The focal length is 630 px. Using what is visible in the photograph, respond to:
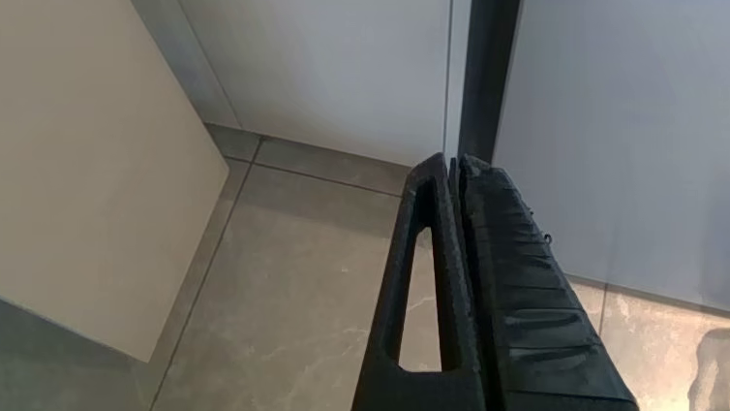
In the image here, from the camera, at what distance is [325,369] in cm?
85.7

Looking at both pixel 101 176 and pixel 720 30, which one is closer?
pixel 720 30

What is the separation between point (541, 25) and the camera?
0.44 m

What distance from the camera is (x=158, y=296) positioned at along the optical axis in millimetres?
799

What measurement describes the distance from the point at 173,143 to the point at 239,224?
0.702 ft

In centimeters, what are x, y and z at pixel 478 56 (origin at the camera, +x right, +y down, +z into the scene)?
(11.6, -15.2, 62.8)

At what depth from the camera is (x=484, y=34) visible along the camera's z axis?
584 millimetres

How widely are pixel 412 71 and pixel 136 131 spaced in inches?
11.87

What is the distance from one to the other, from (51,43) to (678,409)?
2.769 ft

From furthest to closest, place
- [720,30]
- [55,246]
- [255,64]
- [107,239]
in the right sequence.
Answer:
[255,64] > [107,239] > [55,246] > [720,30]

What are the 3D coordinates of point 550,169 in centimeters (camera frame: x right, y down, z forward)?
(18.8, -3.7, 61.9)

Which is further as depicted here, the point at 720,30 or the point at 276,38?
the point at 276,38

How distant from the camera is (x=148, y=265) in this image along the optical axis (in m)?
0.76

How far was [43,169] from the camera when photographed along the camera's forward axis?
55.0 cm

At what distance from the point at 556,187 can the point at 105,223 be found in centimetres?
47.4

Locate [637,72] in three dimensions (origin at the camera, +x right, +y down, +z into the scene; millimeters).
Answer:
(204, -100, 452)

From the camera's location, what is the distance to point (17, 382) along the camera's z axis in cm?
87.8

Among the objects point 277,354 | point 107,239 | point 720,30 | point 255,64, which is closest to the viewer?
point 720,30

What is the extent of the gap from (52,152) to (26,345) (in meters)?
0.46

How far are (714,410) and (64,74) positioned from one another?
2.822ft

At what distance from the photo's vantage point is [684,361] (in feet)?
2.73

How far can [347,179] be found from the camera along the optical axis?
37.19 inches
